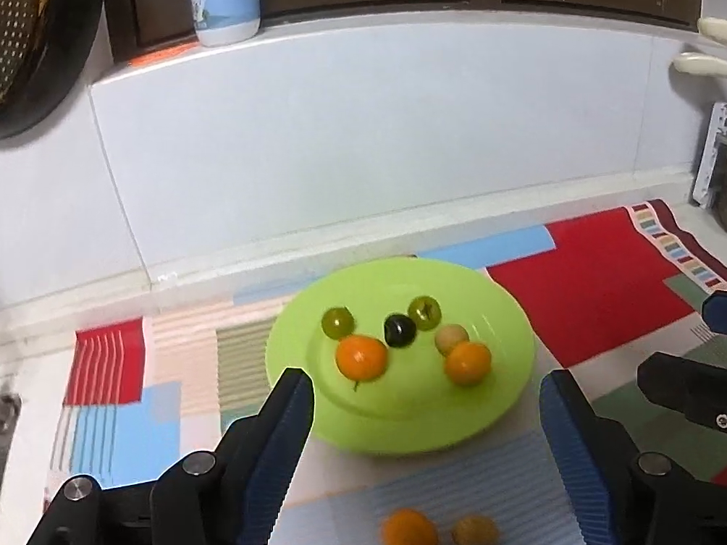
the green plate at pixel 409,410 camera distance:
31.4 centimeters
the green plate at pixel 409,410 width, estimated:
21.4 centimeters
